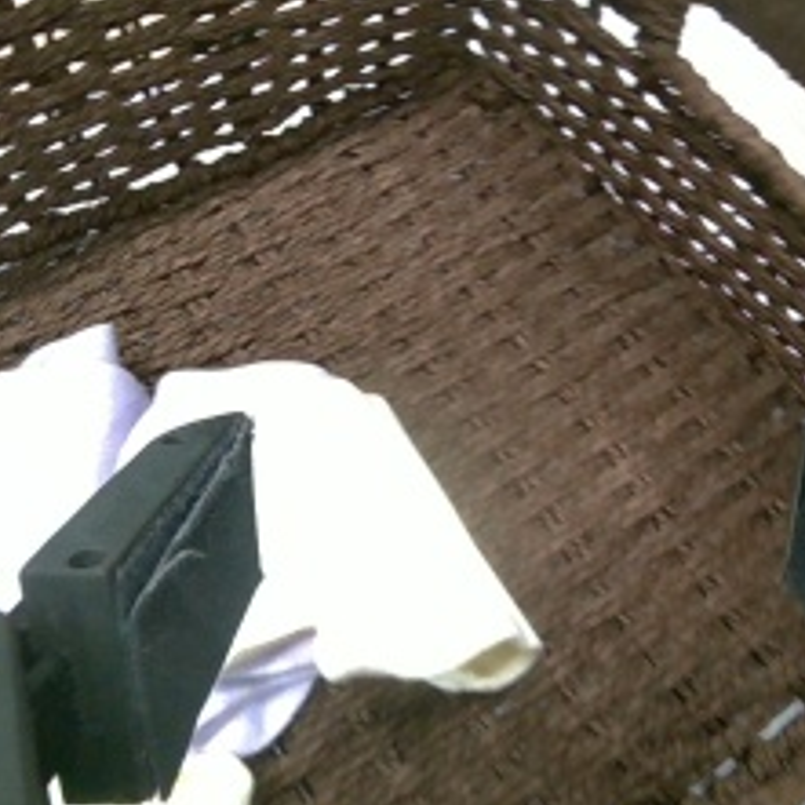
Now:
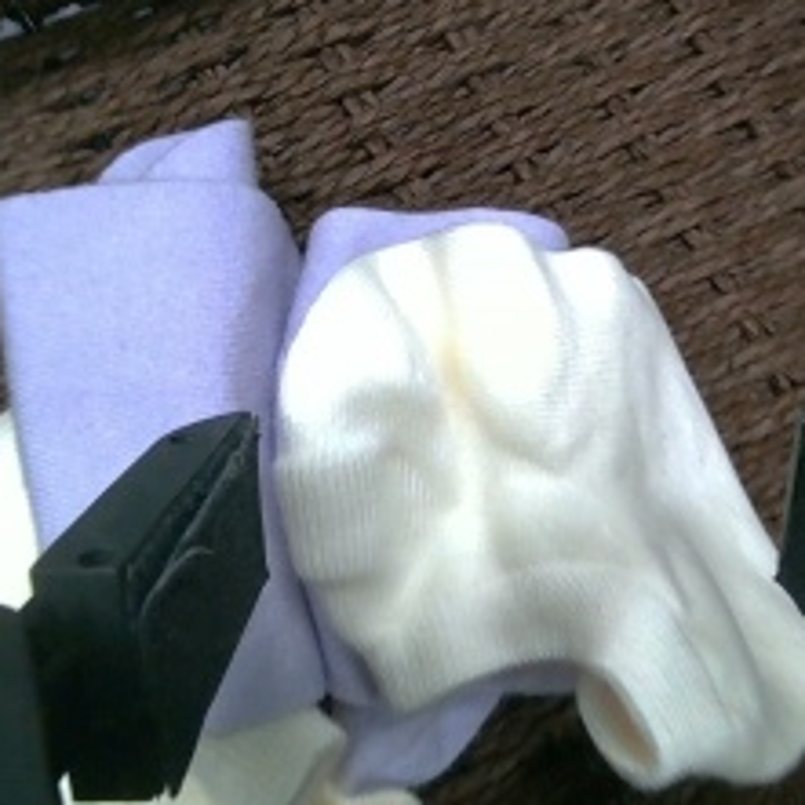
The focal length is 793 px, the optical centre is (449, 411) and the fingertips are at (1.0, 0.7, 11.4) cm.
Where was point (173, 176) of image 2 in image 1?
[71, 357]
